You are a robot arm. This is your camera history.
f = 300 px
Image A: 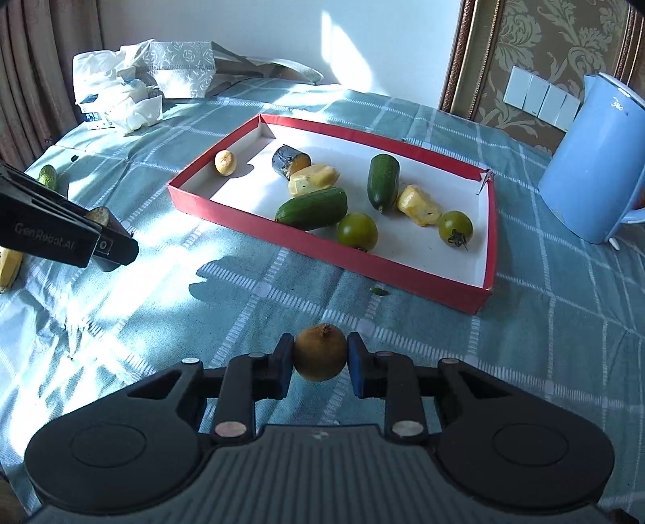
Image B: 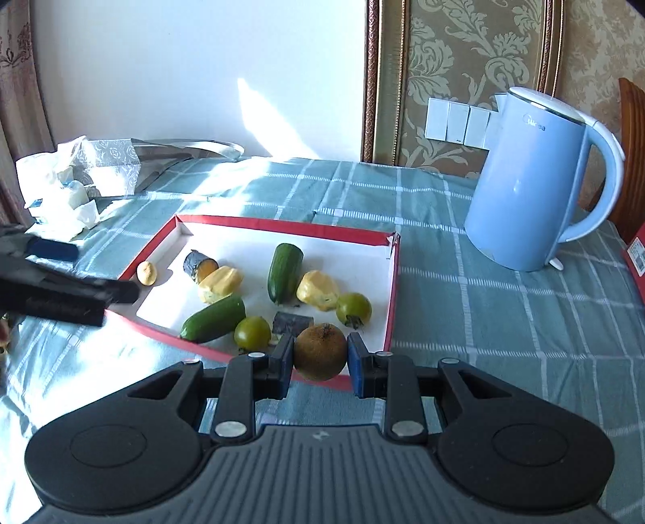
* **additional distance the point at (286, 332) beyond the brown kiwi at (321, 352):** 5 inches.
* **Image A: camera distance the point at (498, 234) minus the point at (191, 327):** 3 inches.
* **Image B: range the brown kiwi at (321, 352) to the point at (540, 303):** 13 inches.
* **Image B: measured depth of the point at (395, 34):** 17 inches.
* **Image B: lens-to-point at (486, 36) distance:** 15 inches.
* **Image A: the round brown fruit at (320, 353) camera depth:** 5 inches.
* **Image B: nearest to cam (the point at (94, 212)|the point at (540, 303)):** The point at (540, 303).
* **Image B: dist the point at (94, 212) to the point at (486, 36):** 32 inches.
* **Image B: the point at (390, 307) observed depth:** 11 inches.
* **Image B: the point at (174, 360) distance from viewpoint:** 11 inches.
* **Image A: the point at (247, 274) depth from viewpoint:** 10 inches.
